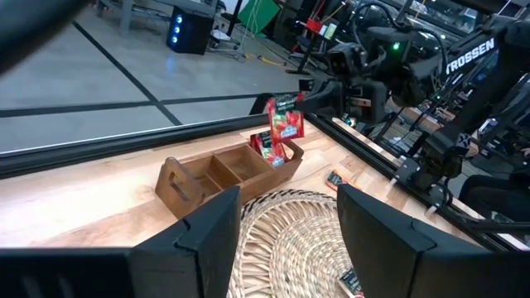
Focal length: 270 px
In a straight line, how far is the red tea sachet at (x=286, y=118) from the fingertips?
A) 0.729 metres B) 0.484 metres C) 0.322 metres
C

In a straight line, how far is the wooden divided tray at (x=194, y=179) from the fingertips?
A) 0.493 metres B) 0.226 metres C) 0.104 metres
B

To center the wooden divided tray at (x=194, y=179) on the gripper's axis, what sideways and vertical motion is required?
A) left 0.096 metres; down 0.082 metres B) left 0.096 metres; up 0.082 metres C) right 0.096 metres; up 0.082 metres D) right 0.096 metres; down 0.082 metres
A

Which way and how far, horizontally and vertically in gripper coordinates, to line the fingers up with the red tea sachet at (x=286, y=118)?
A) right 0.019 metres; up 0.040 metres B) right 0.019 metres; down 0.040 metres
B

